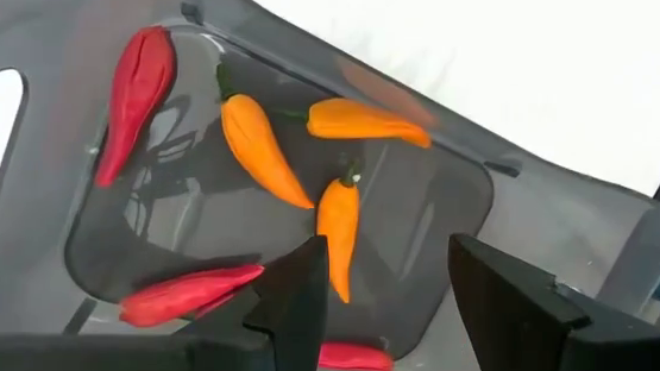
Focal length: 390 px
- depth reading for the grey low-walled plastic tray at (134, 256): 16.4 cm
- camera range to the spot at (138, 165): 15.5 cm
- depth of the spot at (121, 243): 16.1 cm
